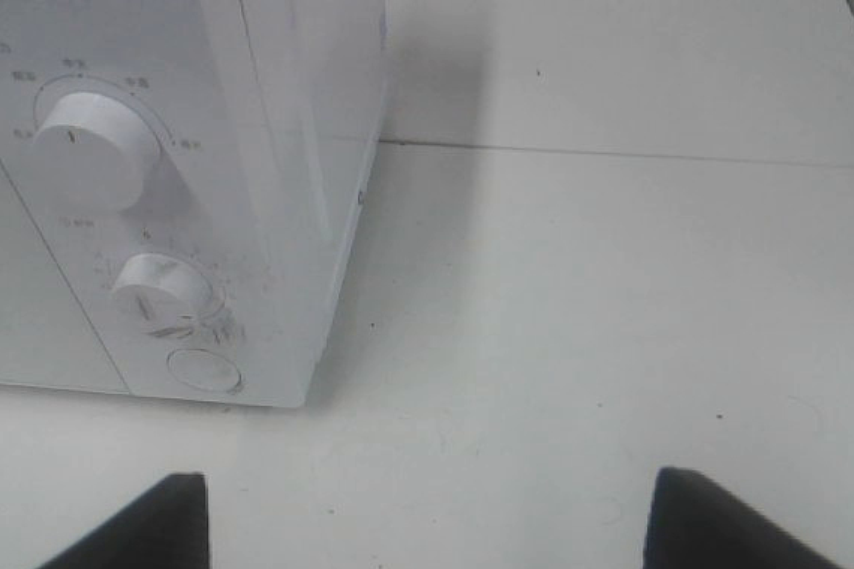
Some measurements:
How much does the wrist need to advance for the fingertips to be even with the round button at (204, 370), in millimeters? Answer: Around 239 millimeters
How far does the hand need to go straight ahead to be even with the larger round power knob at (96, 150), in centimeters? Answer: Around 15.4 centimeters
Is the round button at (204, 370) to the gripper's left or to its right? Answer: Left
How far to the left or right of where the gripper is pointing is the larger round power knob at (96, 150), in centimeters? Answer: 10.6 centimeters left
